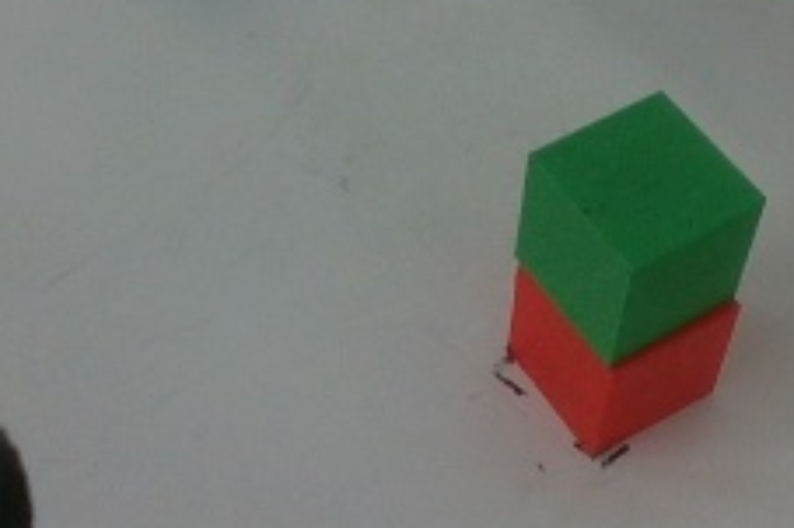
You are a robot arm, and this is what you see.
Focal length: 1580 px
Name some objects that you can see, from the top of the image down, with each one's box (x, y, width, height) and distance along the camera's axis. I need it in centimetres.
green cube: [518, 94, 248, 273]; 44.0 cm
red cube: [511, 266, 231, 189]; 48.6 cm

